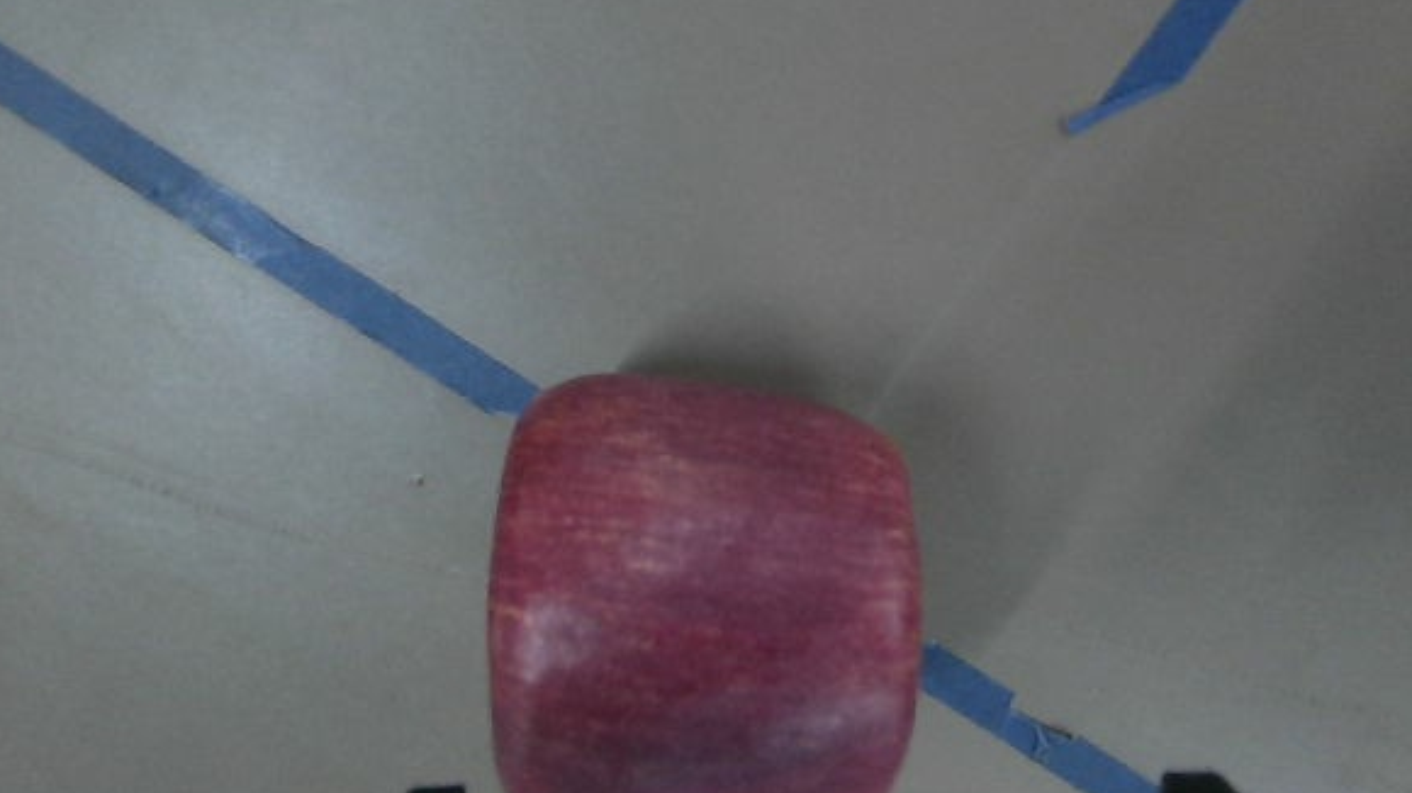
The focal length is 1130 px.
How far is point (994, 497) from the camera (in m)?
0.221
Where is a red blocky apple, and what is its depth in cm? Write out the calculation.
Position in the image: (704, 565)
Edge pixels: (490, 611), (919, 611)
Span in pixels = 919 - 490 = 429 px
Physical span: about 6.3 cm
Depth = focal length * physical span / span in pixels = 1130 * 6.3 / 429 = 16.6 cm
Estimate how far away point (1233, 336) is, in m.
0.214
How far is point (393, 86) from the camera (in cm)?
20.7
